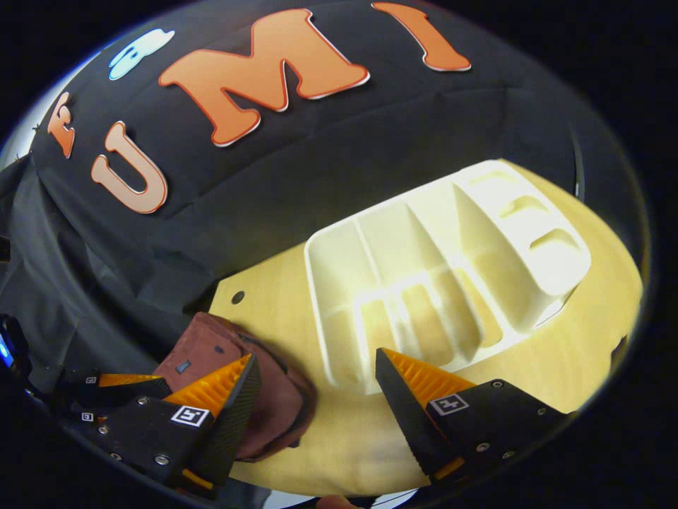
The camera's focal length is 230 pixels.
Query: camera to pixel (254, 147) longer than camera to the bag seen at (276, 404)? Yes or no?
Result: yes
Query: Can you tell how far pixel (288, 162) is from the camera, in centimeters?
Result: roughly 48.7 centimeters
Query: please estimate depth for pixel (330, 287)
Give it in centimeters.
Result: roughly 36.6 centimeters
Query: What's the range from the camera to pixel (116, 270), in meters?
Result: roughly 0.501 meters
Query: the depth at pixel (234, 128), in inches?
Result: roughly 15.6 inches
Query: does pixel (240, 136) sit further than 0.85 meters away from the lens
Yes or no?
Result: no
